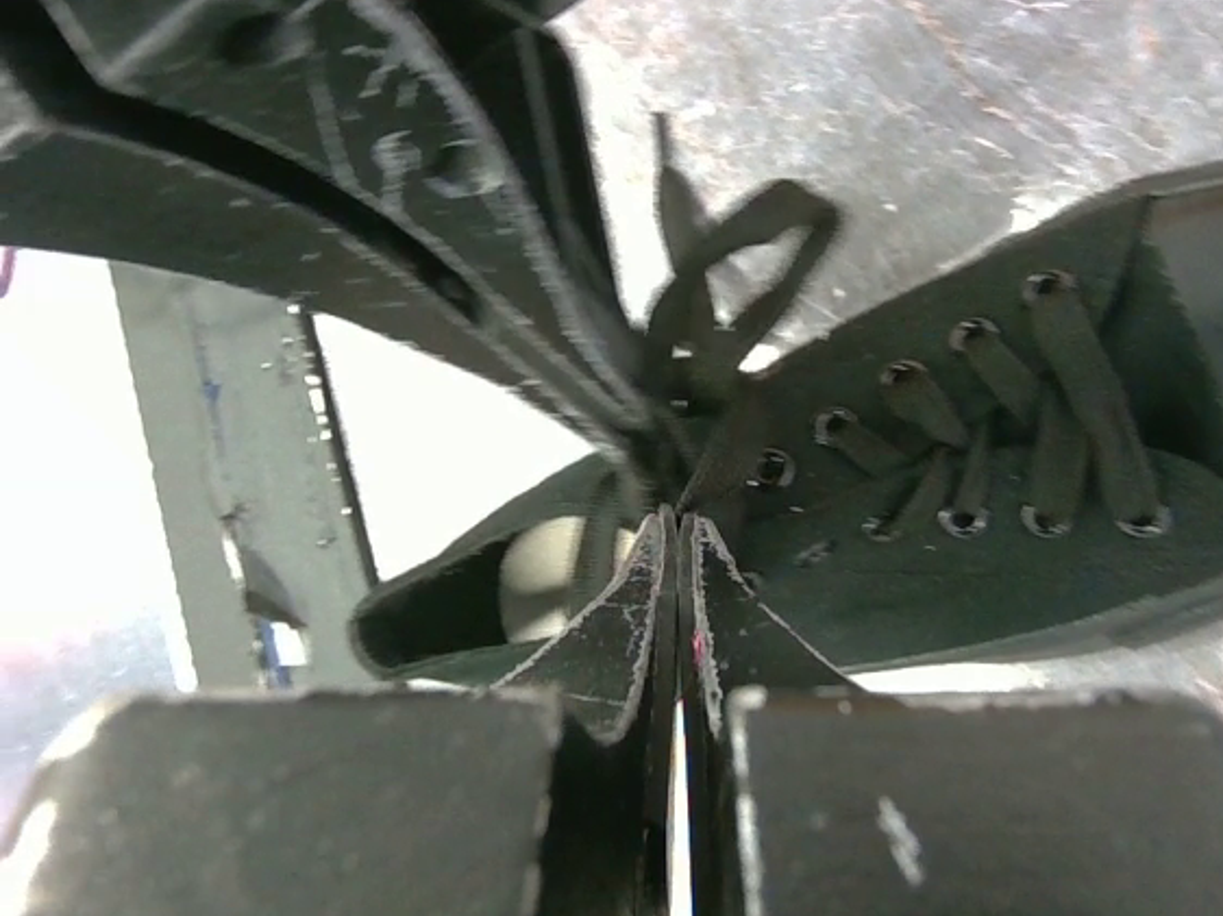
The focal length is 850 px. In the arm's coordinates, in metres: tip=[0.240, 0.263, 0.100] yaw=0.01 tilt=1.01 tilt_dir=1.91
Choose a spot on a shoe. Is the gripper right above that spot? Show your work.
Shoe: at (1115, 431)
Where the gripper would land: (754, 530)
Offset right in the picture ≈ 0.068 m
Offset up in the picture ≈ 0.018 m
Picture right, in the arm's axes = (cos(yaw), sin(yaw)) = (cos(0.01), sin(0.01)) = (1.000, 0.010)
Picture up, in the arm's axes = (-sin(yaw), cos(yaw)) = (-0.010, 1.000)
Move = offset right × picture right + offset up × picture up = 0.068 × (1.000, 0.010) + 0.018 × (-0.010, 1.000) = (0.068, 0.019) m
Goal = tip + move = (0.240, 0.263) + (0.068, 0.019) = (0.308, 0.282) m
Length of the move = √(0.068² + 0.019²) = 0.071 m
Lined up (within 0.02 m)? 0.071 ≥ 0.02, so no
